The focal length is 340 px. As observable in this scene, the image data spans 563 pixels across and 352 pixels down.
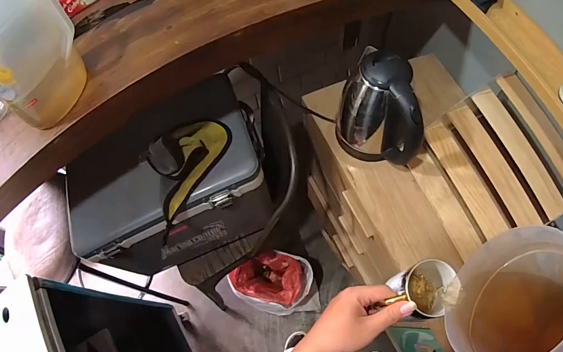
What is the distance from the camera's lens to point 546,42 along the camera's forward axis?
0.463m

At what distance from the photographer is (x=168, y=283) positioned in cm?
146.3

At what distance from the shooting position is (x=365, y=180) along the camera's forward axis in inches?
28.06

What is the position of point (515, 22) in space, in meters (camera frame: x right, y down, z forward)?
(0.416, -0.316, 0.493)

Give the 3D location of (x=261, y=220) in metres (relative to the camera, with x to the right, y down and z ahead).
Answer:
(-0.061, 0.136, 1.052)

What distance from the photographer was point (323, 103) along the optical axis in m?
0.799

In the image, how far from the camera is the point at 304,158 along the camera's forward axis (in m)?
1.234

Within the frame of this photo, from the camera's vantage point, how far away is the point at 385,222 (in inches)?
26.46

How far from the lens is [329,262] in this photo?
1.421 m

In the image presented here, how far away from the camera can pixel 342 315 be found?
35.1 centimetres

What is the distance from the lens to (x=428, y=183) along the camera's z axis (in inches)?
26.71

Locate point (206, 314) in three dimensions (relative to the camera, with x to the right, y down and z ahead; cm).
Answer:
(-35.2, 58.8, 140.5)
